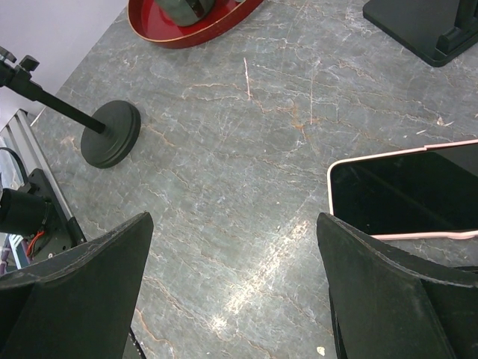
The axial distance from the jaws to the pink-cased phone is 27 mm.
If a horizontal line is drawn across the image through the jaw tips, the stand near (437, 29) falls above it.
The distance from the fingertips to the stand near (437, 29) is 286 mm.
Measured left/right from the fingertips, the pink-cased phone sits 174 mm right.
